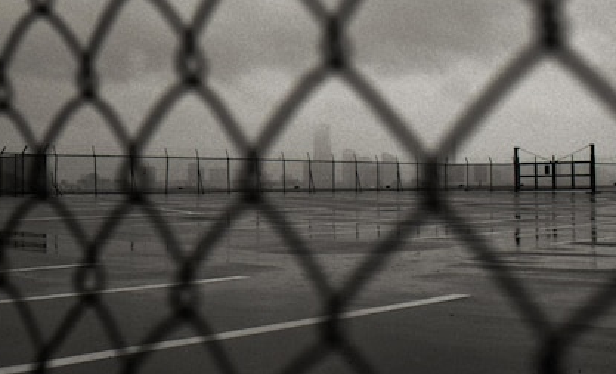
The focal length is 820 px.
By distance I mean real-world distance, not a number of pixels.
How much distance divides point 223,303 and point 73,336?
48.7 inches

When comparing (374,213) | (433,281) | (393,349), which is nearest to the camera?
(393,349)

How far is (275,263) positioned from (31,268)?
2267 mm

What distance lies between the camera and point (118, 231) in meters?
12.5

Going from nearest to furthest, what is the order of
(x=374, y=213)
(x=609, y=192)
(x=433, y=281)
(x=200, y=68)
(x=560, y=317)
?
(x=200, y=68), (x=560, y=317), (x=433, y=281), (x=374, y=213), (x=609, y=192)

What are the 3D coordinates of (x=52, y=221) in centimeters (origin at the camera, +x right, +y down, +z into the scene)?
(-477, 63, 1587)

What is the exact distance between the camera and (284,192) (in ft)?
140

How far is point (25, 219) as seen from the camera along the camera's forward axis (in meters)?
16.3

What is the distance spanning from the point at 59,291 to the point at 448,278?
3.03m

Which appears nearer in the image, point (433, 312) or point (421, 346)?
point (421, 346)

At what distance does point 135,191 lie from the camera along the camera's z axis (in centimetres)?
187

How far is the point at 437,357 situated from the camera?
3.94 m

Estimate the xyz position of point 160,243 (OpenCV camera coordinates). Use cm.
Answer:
(-182, 69, 1040)

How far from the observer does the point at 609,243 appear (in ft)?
32.5

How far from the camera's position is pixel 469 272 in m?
7.07

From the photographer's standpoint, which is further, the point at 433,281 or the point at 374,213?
the point at 374,213

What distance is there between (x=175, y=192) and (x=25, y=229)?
30.9 meters

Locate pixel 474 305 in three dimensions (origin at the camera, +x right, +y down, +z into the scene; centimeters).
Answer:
(110, 78, 539)

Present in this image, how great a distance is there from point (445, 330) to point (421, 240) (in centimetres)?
592

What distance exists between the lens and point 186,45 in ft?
5.16

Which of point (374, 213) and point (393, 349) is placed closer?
point (393, 349)

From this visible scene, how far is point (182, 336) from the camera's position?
4.47 metres

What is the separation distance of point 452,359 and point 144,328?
1.88 meters
